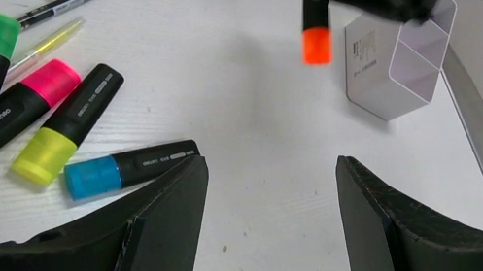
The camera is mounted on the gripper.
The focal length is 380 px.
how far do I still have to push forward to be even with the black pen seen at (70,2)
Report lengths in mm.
191 mm.
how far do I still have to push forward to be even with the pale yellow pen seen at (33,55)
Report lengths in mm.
132 mm.
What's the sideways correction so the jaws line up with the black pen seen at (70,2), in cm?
17.0 cm left.
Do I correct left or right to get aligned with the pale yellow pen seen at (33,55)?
Left.
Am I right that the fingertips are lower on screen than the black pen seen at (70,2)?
Yes.
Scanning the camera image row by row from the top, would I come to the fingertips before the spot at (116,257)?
Yes.
